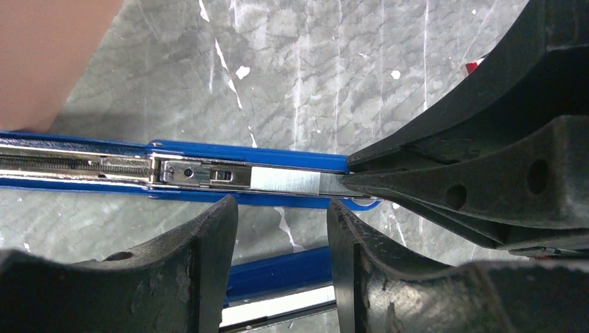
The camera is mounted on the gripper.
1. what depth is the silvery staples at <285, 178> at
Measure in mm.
about 160 millimeters
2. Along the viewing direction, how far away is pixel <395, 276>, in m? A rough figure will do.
about 0.05 meters
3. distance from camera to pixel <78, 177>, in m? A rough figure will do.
about 0.13 meters
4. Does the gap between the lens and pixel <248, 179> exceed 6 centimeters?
yes
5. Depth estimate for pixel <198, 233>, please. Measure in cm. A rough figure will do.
about 9 centimeters
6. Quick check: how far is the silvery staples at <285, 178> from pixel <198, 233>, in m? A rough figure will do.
about 0.07 meters
